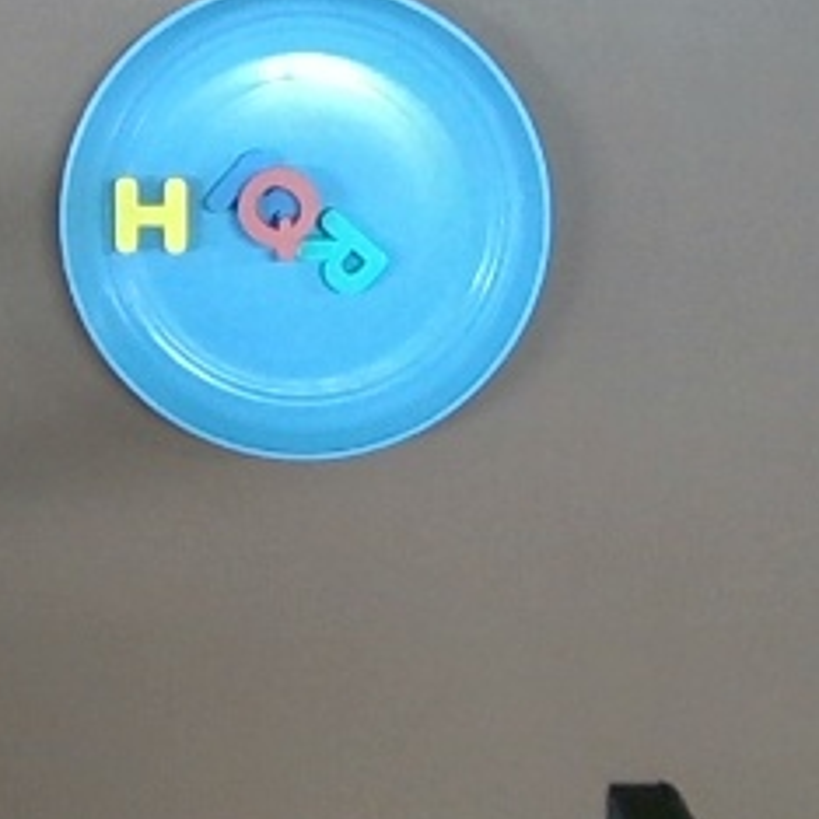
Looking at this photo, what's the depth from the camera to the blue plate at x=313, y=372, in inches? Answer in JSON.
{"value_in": 22.7}
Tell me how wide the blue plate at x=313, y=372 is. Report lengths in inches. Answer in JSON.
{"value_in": 7.8}
